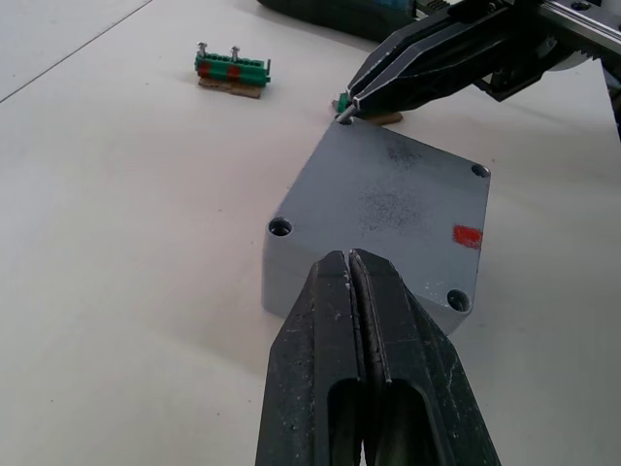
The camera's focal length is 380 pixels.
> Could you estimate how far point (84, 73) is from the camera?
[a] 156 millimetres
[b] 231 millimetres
b
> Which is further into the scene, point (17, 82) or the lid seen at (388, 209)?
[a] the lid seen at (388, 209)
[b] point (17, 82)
b
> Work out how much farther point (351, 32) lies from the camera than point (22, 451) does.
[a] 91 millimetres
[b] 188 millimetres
b
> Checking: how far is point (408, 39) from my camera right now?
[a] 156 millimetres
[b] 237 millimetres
a
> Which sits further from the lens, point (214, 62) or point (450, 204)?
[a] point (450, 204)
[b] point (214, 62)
b
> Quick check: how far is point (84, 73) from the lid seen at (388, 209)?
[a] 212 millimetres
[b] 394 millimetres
a
